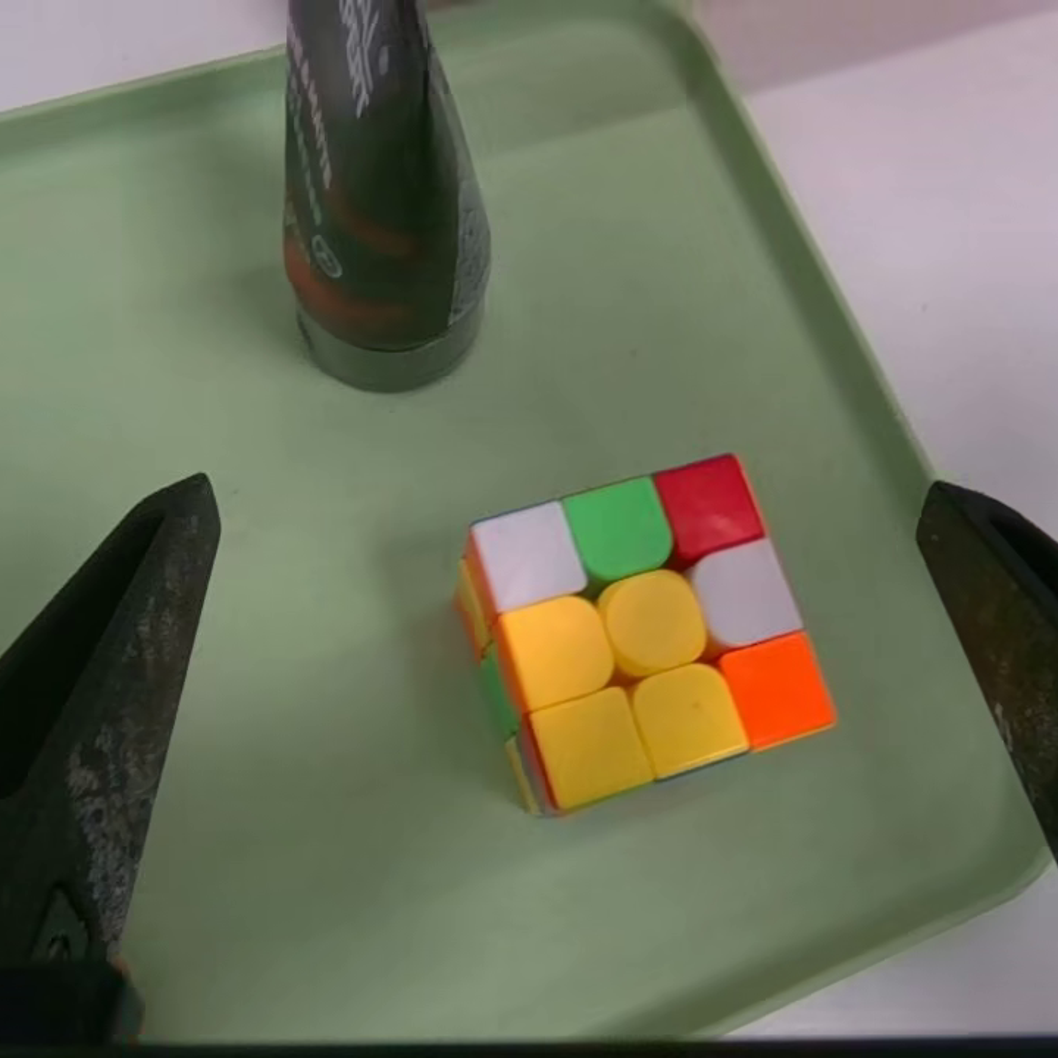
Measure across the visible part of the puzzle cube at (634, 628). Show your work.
Real size ≈ 5.4 cm
Endpoints: (591, 491), (680, 773)
Size in pixels = √((680 − 591)² + (773 − 491)²) = 296 px
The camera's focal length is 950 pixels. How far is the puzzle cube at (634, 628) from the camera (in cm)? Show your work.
Depth = focal length × real size ÷ size in pixels = 950 × 5.4 ÷ 296 = 17.3 cm
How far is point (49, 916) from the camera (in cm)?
7.5
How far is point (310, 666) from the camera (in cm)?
22.3
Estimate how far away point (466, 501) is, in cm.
23.8
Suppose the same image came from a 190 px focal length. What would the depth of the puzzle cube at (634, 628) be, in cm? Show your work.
Depth = focal length × real size ÷ size in pixels = 190 × 5.4 ÷ 296 = 3.5 cm
